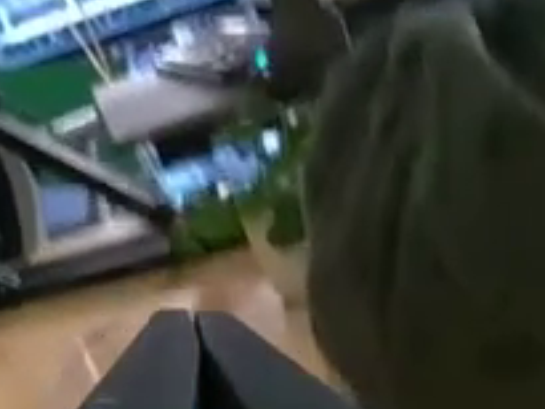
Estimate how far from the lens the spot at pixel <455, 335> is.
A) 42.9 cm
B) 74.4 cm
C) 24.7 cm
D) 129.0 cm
C) 24.7 cm
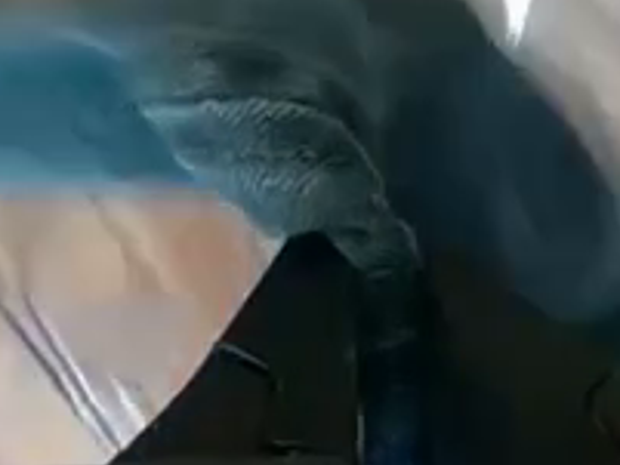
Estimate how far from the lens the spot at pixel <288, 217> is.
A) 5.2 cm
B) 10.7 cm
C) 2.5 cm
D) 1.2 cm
B) 10.7 cm
